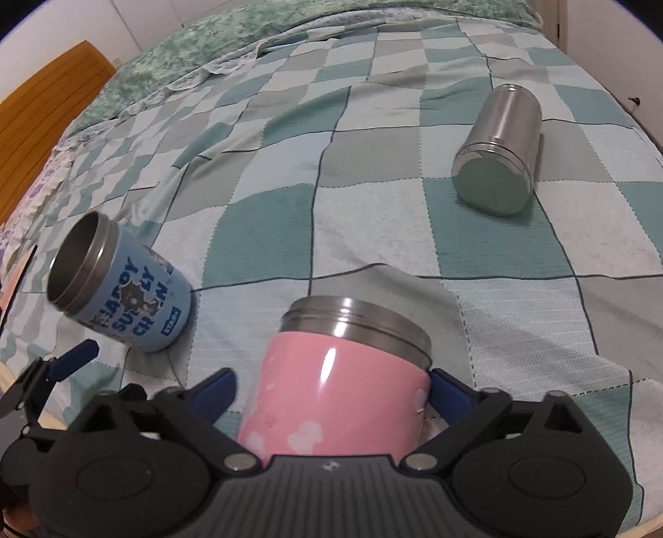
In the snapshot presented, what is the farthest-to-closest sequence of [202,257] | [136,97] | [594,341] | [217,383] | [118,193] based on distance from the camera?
[136,97]
[118,193]
[202,257]
[594,341]
[217,383]

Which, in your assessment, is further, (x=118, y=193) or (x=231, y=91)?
(x=231, y=91)

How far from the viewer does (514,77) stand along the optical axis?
0.955 feet

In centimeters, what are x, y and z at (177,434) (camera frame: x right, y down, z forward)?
(-4.0, 3.5, 6.6)

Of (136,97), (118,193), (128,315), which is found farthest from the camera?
(136,97)

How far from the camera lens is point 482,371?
162 millimetres

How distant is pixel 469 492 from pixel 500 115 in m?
0.268

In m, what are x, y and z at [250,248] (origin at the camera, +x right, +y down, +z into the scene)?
(-0.073, -0.044, 0.261)

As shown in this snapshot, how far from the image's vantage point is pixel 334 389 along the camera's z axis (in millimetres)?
108

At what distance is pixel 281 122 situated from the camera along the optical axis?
0.358 metres

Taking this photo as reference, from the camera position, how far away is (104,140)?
2.240 feet

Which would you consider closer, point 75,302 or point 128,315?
point 75,302

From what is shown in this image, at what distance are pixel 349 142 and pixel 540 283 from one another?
0.240 metres

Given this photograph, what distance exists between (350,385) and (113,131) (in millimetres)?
1074

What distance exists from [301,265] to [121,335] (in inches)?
6.01

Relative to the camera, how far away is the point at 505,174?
180 millimetres

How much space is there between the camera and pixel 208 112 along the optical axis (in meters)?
0.483

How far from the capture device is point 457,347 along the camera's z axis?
17.3cm

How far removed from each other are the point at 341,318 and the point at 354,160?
221 millimetres

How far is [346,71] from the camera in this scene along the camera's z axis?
1.407 ft

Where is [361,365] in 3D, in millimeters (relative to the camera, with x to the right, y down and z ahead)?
(10, 25, 113)

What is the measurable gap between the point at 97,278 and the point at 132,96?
1135 millimetres

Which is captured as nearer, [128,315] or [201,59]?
[128,315]
